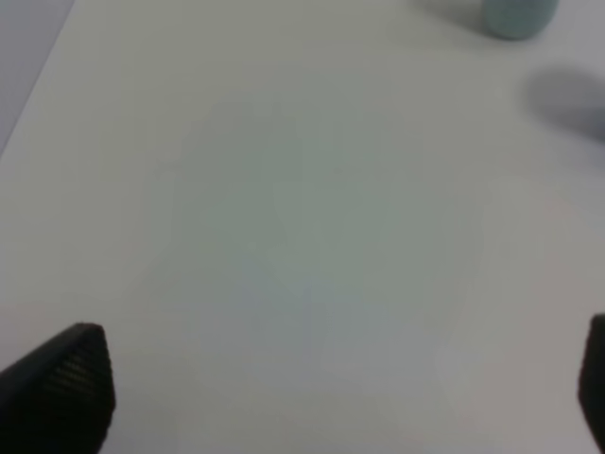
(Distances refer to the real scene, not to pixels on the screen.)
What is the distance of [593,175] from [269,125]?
24.3 cm

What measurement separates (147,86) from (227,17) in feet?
0.395

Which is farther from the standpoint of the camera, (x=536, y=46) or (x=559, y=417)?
(x=536, y=46)

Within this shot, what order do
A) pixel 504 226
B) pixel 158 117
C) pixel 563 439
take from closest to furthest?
1. pixel 563 439
2. pixel 504 226
3. pixel 158 117

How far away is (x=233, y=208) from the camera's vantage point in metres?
0.412

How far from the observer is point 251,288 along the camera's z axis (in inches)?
14.50

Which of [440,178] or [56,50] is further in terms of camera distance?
[56,50]

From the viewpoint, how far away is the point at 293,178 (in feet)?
1.402

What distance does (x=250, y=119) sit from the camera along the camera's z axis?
0.471 metres

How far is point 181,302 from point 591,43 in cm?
41.5

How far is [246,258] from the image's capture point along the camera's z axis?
1.259 ft

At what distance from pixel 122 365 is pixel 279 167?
18.0 centimetres

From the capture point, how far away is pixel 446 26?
537 millimetres

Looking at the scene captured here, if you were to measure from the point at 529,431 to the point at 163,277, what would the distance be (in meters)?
0.235

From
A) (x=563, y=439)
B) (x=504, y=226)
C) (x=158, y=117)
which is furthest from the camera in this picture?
(x=158, y=117)

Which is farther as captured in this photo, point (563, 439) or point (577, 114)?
point (577, 114)

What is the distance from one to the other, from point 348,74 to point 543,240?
22.0 centimetres

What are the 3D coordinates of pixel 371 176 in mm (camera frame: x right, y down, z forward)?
(51, -35, 425)

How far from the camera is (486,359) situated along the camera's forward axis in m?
0.330

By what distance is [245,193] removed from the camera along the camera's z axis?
0.421 m

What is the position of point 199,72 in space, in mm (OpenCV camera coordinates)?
(-91, -135, 514)

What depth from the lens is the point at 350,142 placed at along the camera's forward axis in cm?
44.8

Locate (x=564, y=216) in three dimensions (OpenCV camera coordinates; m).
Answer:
(0.178, -0.005, 0.392)
